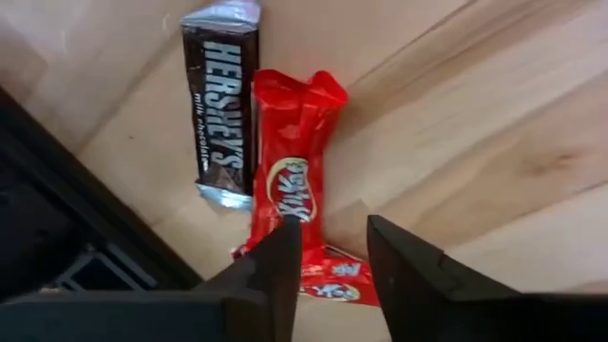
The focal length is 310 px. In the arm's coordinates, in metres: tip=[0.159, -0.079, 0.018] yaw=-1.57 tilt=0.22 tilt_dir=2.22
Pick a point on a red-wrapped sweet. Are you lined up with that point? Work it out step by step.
Red-wrapped sweet: pixel (290, 180)
Spot straight below the gripper: (341, 186)
Offset right in the image ~ -0.019 m
Offset up in the image ~ 0.009 m
Image right, in the arm's axes = (cos(yaw), sin(yaw)) = (cos(-1.57), sin(-1.57)) = (0.001, -1.000)
Image up, in the arm's axes = (-sin(yaw), cos(yaw)) = (1.000, 0.001)
Move = offset right * image right + offset up * image up = -0.019 * (0.001, -1.000) + 0.009 * (1.000, 0.001) = (0.009, 0.019) m
Target = tip + move = (0.159, -0.079) + (0.009, 0.019) = (0.168, -0.060) m
Distance to move = sqrt(0.009**2 + 0.019**2) = 0.021 m
Lined up (within 0.02 m)? 0.021 >= 0.02, so no
